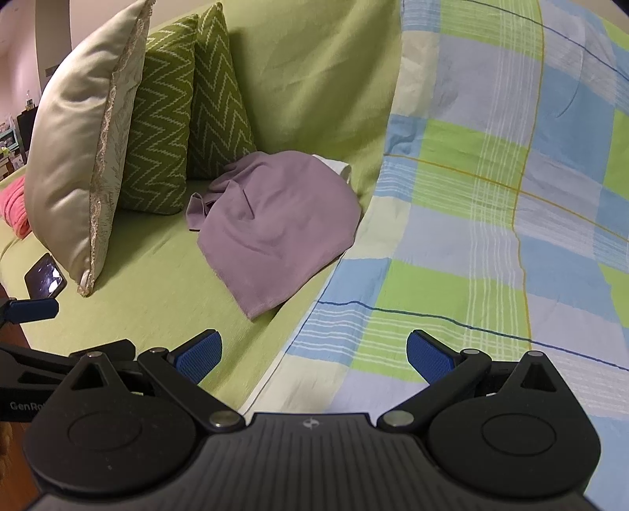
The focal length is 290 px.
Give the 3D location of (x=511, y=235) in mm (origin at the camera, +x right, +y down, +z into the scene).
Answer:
(262, -42, 323)

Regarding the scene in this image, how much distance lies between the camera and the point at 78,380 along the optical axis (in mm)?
62

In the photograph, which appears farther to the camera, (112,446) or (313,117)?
(313,117)

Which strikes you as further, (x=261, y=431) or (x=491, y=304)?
(x=491, y=304)

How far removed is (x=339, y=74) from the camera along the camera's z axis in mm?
408

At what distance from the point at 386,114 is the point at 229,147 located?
27.9cm

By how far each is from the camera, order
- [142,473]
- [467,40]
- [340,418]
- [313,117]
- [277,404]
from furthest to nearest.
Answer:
[313,117], [467,40], [277,404], [340,418], [142,473]

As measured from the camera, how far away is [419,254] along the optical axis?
0.313 metres

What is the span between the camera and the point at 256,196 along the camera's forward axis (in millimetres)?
408

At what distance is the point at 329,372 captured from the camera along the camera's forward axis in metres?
0.224

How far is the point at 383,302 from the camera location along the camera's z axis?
270 millimetres

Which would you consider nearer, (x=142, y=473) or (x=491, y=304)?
(x=142, y=473)

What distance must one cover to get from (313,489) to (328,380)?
0.185 metres

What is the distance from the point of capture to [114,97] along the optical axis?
231mm

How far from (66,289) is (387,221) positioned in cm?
47.3

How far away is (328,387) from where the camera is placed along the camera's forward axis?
213 mm

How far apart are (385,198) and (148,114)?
0.379 m

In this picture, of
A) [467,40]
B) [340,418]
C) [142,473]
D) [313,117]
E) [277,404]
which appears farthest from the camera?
[313,117]

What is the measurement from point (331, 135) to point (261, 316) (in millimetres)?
346

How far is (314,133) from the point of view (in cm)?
48.6

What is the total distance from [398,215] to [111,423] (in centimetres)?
37.2

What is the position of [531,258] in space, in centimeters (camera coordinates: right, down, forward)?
(27.2, -1.1, 29.3)

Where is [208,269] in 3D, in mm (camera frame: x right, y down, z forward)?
(-126, 3, 342)
